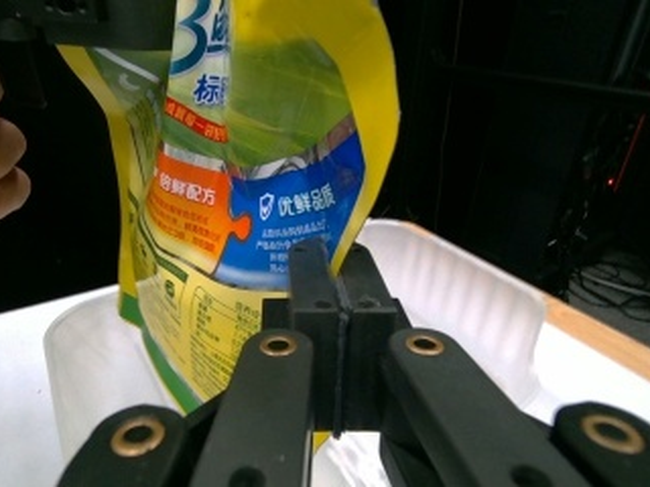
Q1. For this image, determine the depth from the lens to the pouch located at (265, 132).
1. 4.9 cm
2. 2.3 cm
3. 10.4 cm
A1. 3.

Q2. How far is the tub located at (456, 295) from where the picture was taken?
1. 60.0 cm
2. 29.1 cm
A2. 2.

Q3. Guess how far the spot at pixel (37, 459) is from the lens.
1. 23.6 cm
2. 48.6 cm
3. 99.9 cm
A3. 1.

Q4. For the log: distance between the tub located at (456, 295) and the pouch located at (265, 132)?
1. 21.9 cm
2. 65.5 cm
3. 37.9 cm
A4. 1.

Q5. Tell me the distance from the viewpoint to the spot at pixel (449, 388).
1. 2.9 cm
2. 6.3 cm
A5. 2.

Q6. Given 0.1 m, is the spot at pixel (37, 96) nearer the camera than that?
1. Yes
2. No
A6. 2.

